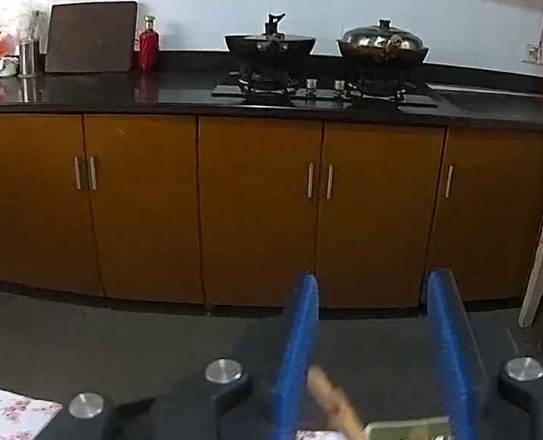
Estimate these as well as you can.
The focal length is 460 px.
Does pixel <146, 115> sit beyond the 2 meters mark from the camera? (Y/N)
N

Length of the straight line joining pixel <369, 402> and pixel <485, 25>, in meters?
1.57

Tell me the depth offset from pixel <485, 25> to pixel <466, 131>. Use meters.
-0.36

